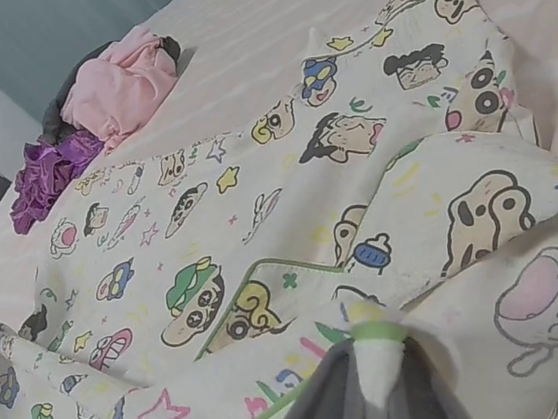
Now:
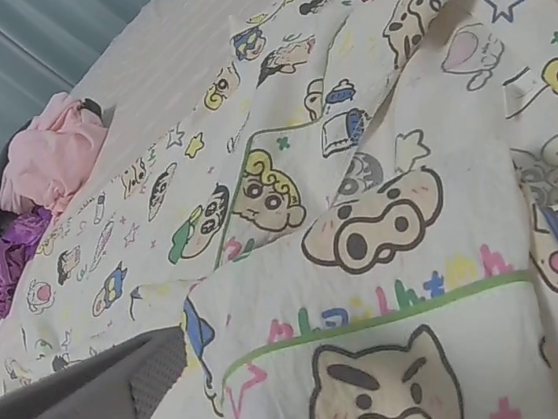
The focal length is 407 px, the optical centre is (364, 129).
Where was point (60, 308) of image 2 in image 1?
[76, 262]
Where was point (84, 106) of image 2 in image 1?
[162, 45]
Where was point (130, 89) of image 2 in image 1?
[213, 39]
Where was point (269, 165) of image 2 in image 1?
[265, 304]
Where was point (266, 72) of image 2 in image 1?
[316, 148]
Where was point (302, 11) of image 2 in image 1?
[386, 67]
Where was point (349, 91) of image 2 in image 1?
[383, 258]
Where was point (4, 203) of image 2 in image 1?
[65, 116]
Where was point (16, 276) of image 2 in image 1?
[58, 190]
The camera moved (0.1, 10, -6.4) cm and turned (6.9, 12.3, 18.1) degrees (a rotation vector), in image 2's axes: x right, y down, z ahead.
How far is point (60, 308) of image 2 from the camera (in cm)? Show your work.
In image 1: (76, 262)
Lens distortion: too large to triangulate
Estimated depth ≈ 35.4 cm
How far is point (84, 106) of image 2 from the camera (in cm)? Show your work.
In image 1: (162, 45)
Lens distortion: too large to triangulate
Estimated depth ≈ 60.6 cm
